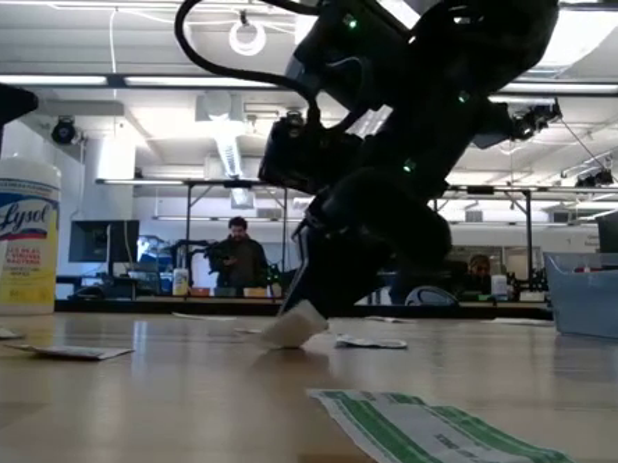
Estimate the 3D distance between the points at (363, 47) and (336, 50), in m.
0.017
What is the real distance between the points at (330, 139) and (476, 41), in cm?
11.6
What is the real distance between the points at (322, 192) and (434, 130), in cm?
8.1
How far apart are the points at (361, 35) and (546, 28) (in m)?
0.130
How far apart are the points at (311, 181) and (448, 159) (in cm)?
8.9
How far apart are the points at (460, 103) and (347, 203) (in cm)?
13.4
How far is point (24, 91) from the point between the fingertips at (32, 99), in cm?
0.8
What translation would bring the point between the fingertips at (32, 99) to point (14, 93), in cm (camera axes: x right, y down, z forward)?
-1.1, -0.2, -0.7
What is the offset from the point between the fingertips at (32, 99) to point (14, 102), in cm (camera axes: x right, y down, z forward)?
-1.1, 0.5, -0.8
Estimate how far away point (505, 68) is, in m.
0.299
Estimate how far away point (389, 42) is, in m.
0.283
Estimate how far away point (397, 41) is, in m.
0.286
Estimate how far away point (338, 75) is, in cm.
29.2
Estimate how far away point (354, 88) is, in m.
0.293
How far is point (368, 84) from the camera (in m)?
0.288
